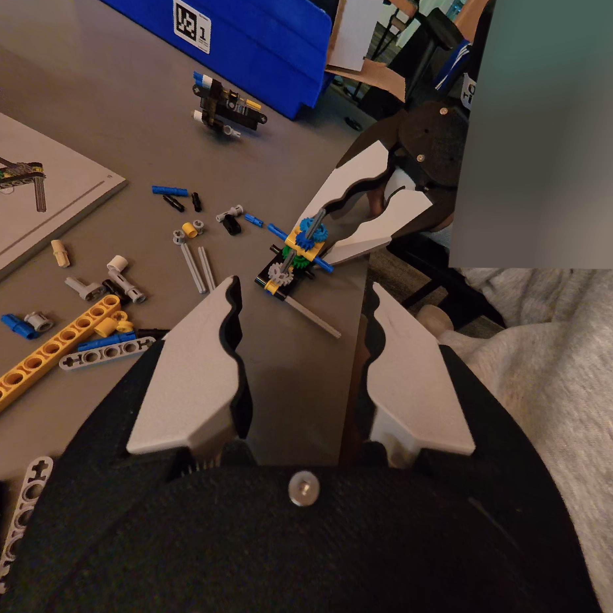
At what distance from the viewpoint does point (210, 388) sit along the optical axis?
7.5cm

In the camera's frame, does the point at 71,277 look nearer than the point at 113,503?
No

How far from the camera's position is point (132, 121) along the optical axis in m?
0.225

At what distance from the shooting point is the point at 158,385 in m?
0.075

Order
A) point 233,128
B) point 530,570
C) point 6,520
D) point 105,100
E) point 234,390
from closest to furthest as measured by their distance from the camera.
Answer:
1. point 530,570
2. point 234,390
3. point 6,520
4. point 105,100
5. point 233,128

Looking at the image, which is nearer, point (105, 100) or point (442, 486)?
point (442, 486)

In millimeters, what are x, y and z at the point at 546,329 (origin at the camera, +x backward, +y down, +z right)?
(-207, 19, 189)

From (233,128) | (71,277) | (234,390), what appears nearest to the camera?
(234,390)

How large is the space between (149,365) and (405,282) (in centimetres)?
153.8

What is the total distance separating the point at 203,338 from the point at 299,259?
0.379 feet

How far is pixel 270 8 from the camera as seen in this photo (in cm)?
26.1

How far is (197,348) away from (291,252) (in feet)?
0.348

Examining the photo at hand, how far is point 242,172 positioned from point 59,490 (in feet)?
0.848

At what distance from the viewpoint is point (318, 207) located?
8.34 inches

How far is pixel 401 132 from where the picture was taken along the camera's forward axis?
20.7 centimetres

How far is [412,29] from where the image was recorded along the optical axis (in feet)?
10.662

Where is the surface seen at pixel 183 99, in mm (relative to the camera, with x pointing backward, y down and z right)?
(-271, -208, -124)

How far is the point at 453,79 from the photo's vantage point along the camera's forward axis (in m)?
1.233

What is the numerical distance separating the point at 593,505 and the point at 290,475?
0.153m

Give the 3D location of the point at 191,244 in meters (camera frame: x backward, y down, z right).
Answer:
(-0.191, -0.044, -0.082)

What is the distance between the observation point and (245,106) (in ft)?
0.877

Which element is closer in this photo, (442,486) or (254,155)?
(442,486)

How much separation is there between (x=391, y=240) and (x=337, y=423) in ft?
0.451
